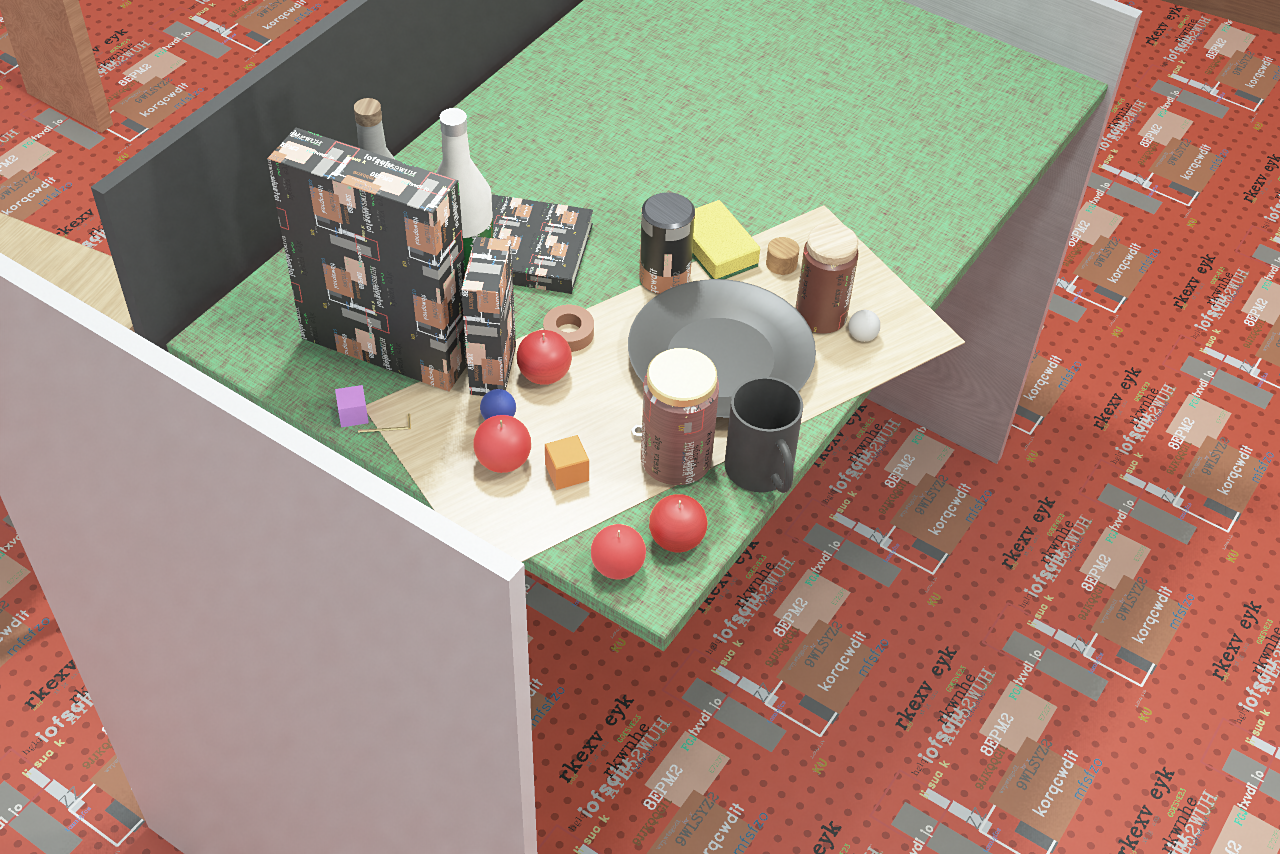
does the sponge located at column 722, row 243 exceed 4 ft in distance from the camera Answer: yes
I'd like the distance from the camera to the cube located at column 351, row 406. Report lengths in feet. Answer: The estimated depth of the cube located at column 351, row 406 from the camera is 6.2 ft.
is the camera less than 9 ft away from the cylinder located at column 782, row 255 Answer: yes
Give the depth of point column 772, row 531 relative to the camera. Report lengths in feet. Answer: Looking through the camera, point column 772, row 531 is about 9.6 ft away.
Say which is nearer to the lens: point column 772, row 310 or point column 586, row 610. Answer: For point column 772, row 310 versus point column 586, row 610, closer to the camera is point column 772, row 310.
